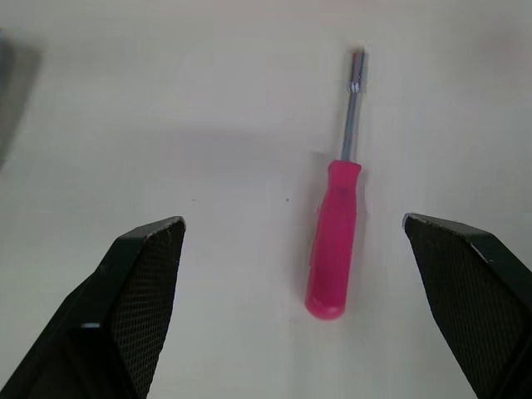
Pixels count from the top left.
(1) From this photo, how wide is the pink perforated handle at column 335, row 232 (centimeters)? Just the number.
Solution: 2.0
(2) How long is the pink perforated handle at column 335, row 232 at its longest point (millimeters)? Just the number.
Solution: 88
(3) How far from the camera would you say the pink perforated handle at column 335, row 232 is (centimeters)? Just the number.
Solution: 17.4
